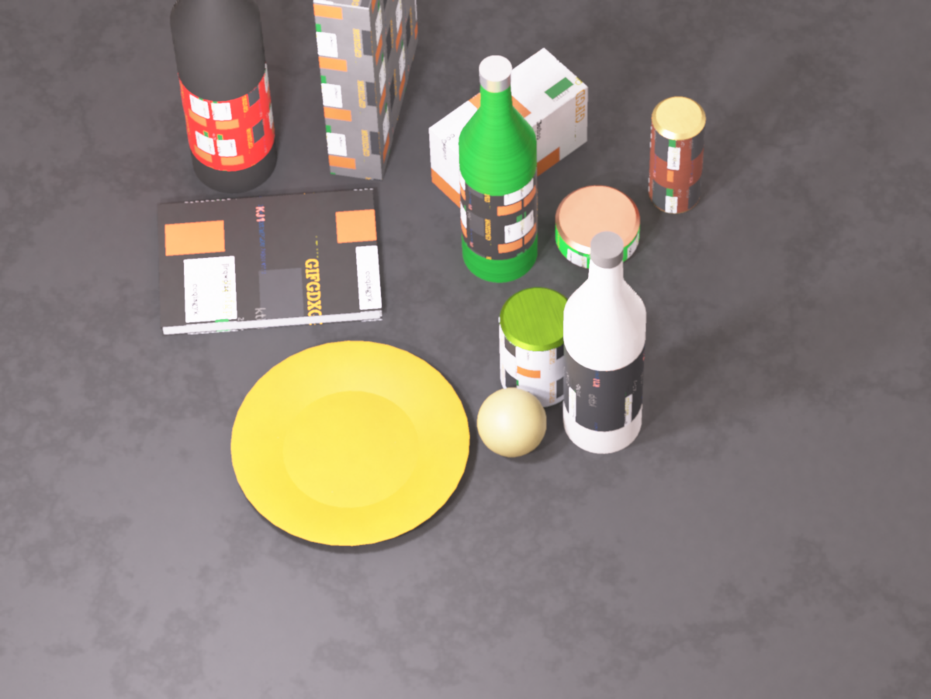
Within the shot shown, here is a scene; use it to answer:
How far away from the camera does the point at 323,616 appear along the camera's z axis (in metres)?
3.00

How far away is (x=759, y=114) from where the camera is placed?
3309 millimetres

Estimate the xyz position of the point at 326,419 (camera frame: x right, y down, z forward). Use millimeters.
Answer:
(-136, 68, 3115)

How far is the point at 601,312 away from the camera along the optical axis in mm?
2913

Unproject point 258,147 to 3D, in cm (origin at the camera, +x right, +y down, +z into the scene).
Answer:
(-20.9, -20.5, 322.3)

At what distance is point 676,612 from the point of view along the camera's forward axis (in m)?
3.00

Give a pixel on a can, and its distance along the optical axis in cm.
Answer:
(676, 154), 315.4 cm

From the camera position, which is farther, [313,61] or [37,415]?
[313,61]

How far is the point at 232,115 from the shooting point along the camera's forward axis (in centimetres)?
315.9

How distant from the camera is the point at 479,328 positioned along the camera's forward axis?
3.17 metres

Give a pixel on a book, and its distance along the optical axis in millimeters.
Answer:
[268, 262], 3202 millimeters

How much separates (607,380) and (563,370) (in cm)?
10.3

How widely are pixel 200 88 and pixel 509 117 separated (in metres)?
0.32

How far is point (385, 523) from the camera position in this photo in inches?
119.66

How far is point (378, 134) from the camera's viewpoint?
3.21 m

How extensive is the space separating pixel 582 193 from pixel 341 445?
1.199 ft

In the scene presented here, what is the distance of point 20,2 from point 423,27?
43.4 centimetres

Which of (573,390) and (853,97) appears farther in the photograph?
(853,97)
